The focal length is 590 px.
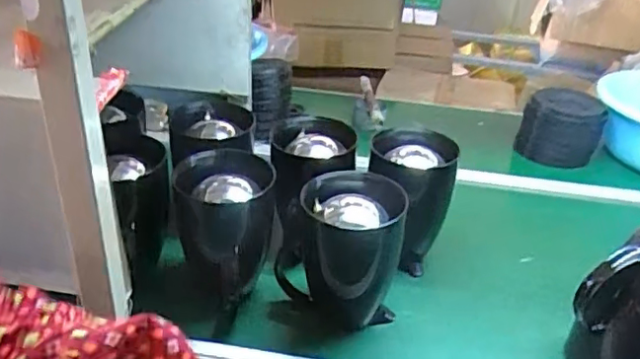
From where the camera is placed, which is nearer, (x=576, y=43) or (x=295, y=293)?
(x=295, y=293)

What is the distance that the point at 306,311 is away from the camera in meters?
0.809

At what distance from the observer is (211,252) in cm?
74.9

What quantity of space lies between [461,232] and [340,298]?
0.943 ft

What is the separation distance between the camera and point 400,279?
35.04 inches

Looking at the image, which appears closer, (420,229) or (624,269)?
(624,269)

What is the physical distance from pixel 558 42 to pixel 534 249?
6.594 ft

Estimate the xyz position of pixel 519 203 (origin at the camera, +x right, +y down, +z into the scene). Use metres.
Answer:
(0.358, 0.044, 1.058)

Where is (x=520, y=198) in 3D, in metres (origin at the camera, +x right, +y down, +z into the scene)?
(0.370, 0.035, 1.082)

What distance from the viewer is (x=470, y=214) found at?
101.2cm

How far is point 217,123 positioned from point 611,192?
74.7cm

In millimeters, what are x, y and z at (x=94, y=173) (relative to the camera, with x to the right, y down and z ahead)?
(-232, -7, 604)

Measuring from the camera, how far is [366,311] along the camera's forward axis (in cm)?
79.0

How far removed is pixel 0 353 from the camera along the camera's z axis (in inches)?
12.23

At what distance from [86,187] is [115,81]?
11.1 cm

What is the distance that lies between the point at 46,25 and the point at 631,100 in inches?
50.08

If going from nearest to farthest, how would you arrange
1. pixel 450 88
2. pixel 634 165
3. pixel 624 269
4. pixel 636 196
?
pixel 624 269, pixel 636 196, pixel 634 165, pixel 450 88

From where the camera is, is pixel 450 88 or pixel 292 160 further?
pixel 450 88

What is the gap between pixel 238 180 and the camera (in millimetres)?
766

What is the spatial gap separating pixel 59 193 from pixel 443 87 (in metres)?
1.636

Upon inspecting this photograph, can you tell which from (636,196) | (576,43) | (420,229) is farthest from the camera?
(576,43)

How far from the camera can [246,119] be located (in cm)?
89.9

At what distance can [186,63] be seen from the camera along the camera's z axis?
1.089 m
